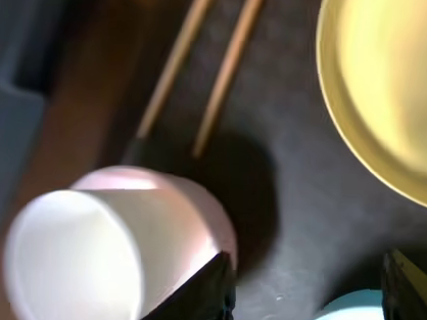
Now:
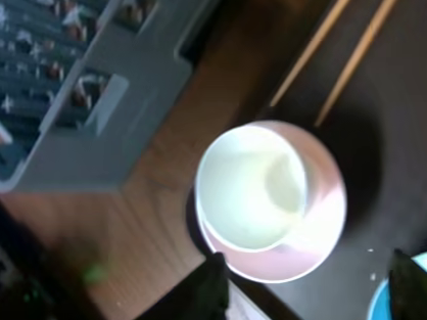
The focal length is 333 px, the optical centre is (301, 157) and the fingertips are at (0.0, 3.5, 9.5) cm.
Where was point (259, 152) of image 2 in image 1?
[93, 221]
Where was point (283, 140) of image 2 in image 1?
[108, 210]
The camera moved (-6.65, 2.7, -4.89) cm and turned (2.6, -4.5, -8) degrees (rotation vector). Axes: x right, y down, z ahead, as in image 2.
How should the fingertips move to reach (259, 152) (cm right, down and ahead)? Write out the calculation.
Same point in image 1: (93, 221)
Lens distortion: small
Without the rotation = (93, 221) rotated by (-2.6, 4.5, 8) degrees = (119, 207)
Shift in x = 119 − 259 = -140 px
Pixels from centre = 119 − 301 = -182 px
Depth = (focal length × move right − pixels from centre × move ahead) / shift = (333 × (-6.65) − (-182) × (-4.89)) / (-140) = (-2214.45 − 889.98) / (-140) = -3104.43 / (-140) = 22.2 cm
Right of the camera = (x − centre x) × depth / focal length = (259 − 301) × 22.2 / 333 = -2.8 cm
Down from the camera = (y − centre y) × depth / focal length = (152 − 157) × 22.2 / 333 = -0.3 cm
Offset = (right, down, depth) − fingertips = (-2.8, -0.3, 22.2) − (0.0, 3.5, 9.5) = (-2.8, -3.8, 12.7) cm
Between the fingers? no
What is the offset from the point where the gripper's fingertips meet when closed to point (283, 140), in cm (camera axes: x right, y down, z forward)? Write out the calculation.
Same point in image 1: (108, 210)
Lens distortion: small
Without the rotation = (108, 210) rotated by (-2.6, 4.5, 8) degrees = (134, 198)
Shift in x = 134 − 283 = -149 px
Pixels from centre = 134 − 301 = -167 px
Depth = (focal length × move right − pixels from centre × move ahead) / shift = (333 × (-6.65) − (-167) × (-4.89)) / (-149) = (-2214.45 − 816.63) / (-149) = -3031.08 / (-149) = 20.3 cm
Right of the camera = (x − centre x) × depth / focal length = (283 − 301) × 20.3 / 333 = -1.1 cm
Down from the camera = (y − centre y) × depth / focal length = (140 − 157) × 20.3 / 333 = -1.0 cm
Offset = (right, down, depth) − fingertips = (-1.1, -1.0, 20.3) − (0.0, 3.5, 9.5) = (-1.1, -4.5, 10.8) cm
Between the fingers? no
